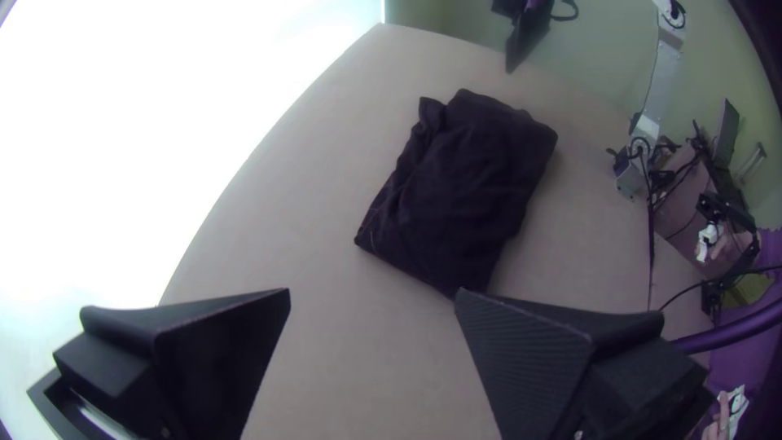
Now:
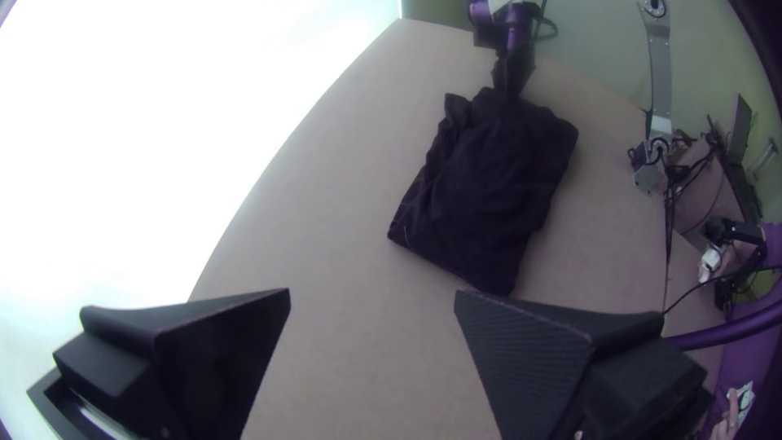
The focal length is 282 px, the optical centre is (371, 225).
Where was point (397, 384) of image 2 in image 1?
[365, 393]
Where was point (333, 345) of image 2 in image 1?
[299, 352]
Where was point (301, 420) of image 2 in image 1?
[269, 428]
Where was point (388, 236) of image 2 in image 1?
[355, 242]
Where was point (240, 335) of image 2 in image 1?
on the gripper
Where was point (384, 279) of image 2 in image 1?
[351, 286]
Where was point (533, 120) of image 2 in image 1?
[510, 123]
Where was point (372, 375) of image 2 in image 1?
[339, 383]
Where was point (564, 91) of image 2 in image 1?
[544, 95]
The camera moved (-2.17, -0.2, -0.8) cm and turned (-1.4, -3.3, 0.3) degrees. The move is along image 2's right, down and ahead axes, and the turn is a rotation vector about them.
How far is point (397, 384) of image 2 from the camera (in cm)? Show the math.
Match in image 1: (365, 393)
Lens distortion: too large to triangulate
Depth by eye ≈ 30.5 cm
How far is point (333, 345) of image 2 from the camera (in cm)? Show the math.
Match in image 1: (299, 352)
Lens distortion: too large to triangulate
Depth by eye ≈ 33.3 cm
